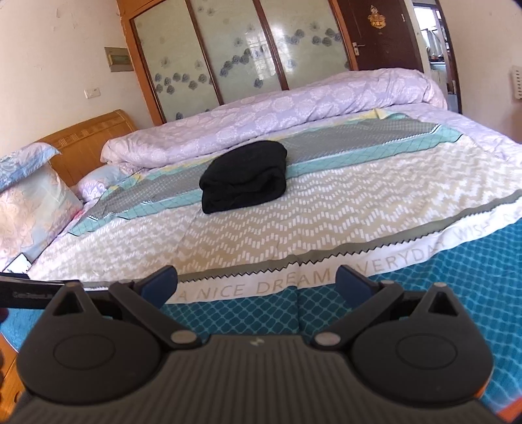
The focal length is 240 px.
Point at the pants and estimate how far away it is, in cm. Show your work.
Location: (245, 176)
Edge pixels: (199, 184), (286, 168)
Span in pixels = √((286 - 199)² + (184 - 168)²) = 88 px
Real span ≈ 16.8 cm
Depth = focal length · real span / span in pixels = 240 · 16.8 / 88 = 45.8 cm
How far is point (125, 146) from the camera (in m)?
1.190
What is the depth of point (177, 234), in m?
0.450
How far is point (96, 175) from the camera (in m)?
1.035
